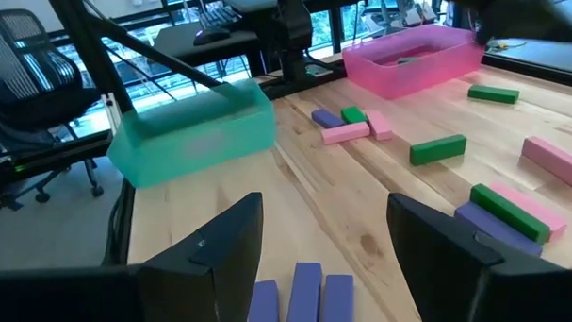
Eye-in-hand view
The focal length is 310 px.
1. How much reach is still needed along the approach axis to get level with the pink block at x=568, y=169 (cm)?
The pink block at x=568, y=169: 21.3 cm.
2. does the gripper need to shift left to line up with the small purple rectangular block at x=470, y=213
no
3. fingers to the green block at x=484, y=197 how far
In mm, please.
It measures 270 mm.
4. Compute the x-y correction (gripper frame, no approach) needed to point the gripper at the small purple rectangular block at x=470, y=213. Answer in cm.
Shift 15.8 cm right and 11.2 cm down.
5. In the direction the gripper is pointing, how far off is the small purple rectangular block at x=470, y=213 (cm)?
17.2 cm.
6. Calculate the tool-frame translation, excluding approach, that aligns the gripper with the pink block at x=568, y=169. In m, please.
Move the gripper 0.281 m right and 0.080 m down.
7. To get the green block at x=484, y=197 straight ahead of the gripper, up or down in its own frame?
Move down.
